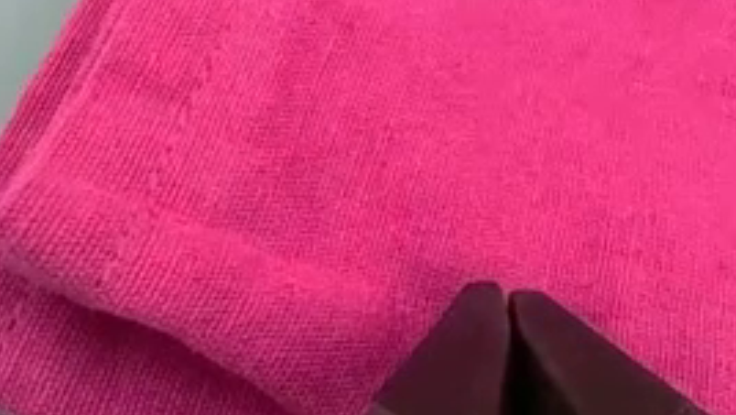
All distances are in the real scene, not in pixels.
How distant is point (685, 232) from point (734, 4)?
4.4 cm

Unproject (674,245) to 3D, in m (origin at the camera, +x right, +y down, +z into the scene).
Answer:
(0.045, 0.006, 0.128)

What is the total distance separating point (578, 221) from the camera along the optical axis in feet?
0.42

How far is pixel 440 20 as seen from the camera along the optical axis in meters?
0.14

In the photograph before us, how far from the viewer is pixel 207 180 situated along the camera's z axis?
0.12 metres

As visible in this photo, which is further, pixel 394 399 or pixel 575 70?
pixel 575 70

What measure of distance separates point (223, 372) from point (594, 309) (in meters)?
0.05

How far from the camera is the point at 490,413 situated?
74mm

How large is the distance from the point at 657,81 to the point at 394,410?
0.285 ft

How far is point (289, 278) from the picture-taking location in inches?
4.61

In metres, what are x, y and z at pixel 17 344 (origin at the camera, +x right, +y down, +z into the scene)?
(-0.044, 0.017, 0.116)

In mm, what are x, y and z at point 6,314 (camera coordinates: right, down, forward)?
(-46, 14, 117)

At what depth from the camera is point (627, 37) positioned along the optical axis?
141 mm

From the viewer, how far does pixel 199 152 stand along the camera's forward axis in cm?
12.2

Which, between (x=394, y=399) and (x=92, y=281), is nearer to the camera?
(x=394, y=399)

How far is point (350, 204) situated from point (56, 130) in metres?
0.04

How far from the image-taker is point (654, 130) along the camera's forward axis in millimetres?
136

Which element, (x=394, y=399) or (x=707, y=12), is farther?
(x=707, y=12)

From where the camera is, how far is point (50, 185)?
0.11 metres

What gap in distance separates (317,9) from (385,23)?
0.034ft

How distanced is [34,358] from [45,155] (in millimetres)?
26
